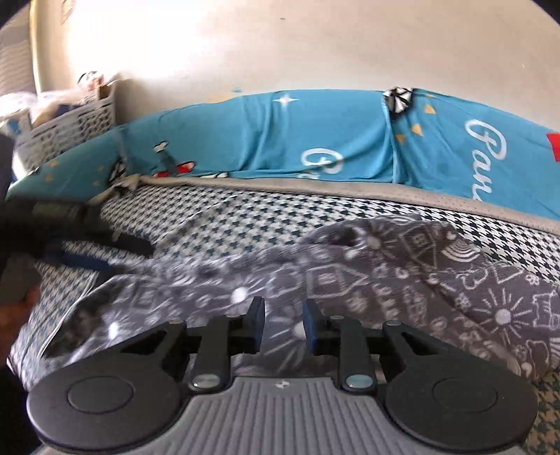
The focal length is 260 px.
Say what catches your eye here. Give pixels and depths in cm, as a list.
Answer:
- blue printed bolster (315,140): 41.7 cm

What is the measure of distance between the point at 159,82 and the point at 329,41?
0.45 metres

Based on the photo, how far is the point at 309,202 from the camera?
410mm

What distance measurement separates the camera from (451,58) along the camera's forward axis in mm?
311

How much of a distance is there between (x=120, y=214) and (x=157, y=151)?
0.19m

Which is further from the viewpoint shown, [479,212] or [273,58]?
[273,58]

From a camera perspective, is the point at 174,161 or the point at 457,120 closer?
the point at 457,120

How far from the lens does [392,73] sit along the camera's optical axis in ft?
1.24

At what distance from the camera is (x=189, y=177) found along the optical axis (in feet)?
1.69

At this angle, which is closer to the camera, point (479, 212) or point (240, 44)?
point (479, 212)

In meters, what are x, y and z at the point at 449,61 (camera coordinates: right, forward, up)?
(0.305, 0.317, 0.334)

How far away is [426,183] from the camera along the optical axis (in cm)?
36.1

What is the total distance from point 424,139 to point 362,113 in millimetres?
106

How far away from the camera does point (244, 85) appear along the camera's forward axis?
49.1 cm

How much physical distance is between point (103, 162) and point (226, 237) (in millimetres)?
453

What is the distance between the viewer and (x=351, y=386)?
54 mm

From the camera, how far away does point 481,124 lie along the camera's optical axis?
0.29 meters

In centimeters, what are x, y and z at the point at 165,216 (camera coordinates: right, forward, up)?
(-21.1, 43.7, 5.0)
